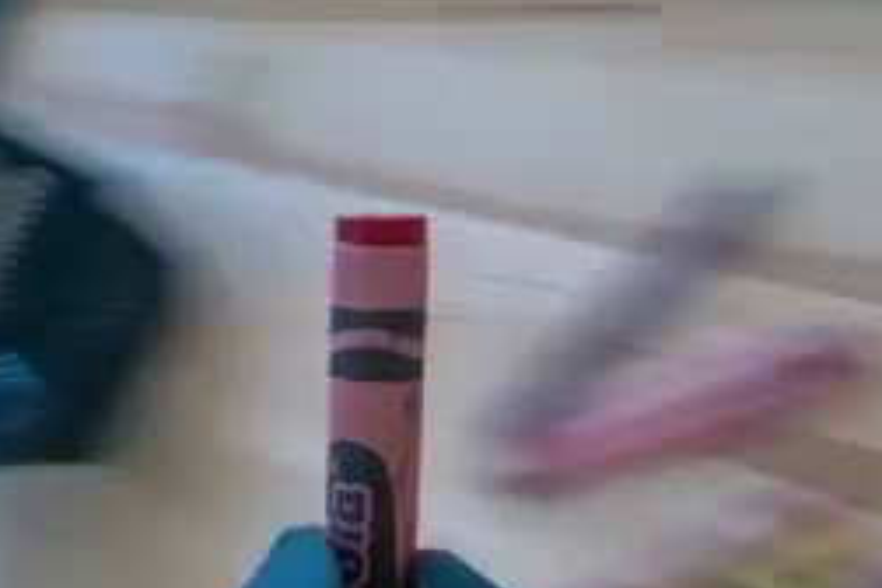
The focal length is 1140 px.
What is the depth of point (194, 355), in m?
0.408
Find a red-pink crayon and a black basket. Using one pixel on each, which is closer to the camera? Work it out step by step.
Red-pink crayon: pixel (796, 365), depth: about 25.7 cm
Black basket: pixel (15, 274), depth: about 47.9 cm
Compare the depths: 25.7 < 47.9
Closer: red-pink crayon
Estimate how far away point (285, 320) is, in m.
0.381
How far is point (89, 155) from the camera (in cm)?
49.4
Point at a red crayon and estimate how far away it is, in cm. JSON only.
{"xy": [376, 239], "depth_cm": 9.8}
